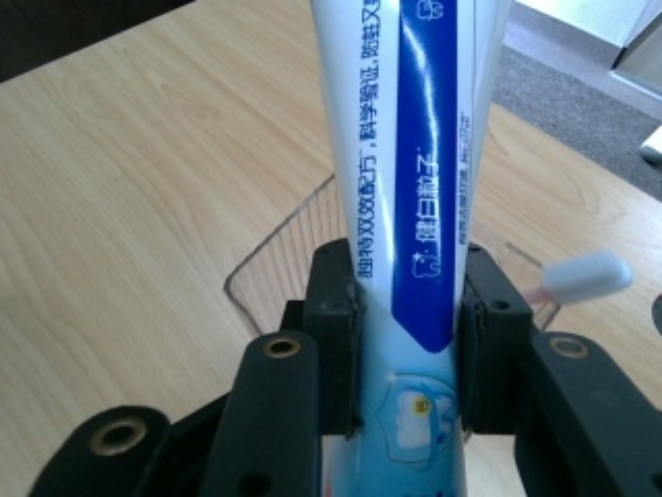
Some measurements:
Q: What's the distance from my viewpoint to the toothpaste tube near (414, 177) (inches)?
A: 3 inches
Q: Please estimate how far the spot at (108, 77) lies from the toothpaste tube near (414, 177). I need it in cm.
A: 44 centimetres
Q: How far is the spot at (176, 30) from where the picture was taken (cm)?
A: 47 centimetres
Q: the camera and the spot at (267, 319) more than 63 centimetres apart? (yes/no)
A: no
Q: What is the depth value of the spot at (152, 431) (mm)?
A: 58 millimetres
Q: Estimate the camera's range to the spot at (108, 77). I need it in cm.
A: 43 centimetres
